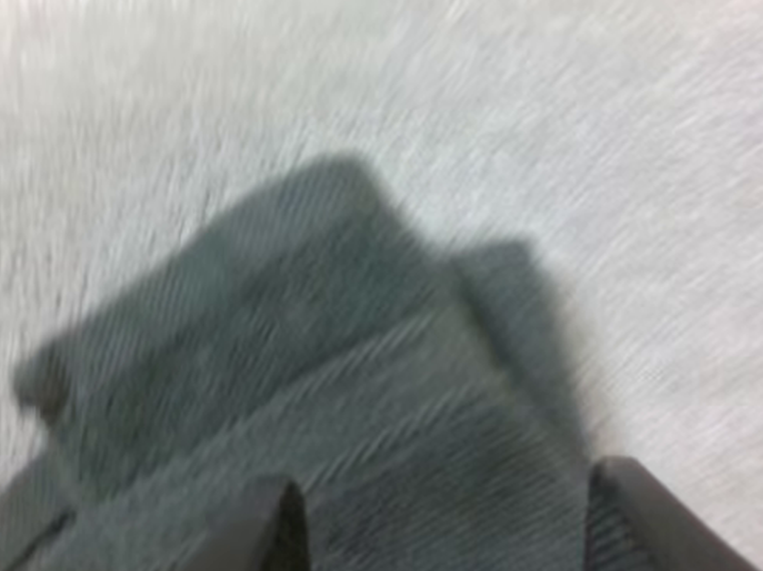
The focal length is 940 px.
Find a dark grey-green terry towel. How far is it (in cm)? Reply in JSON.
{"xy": [305, 344], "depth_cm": 21.9}
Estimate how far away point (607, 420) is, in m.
0.257
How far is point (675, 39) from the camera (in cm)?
26.2
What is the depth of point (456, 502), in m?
0.218
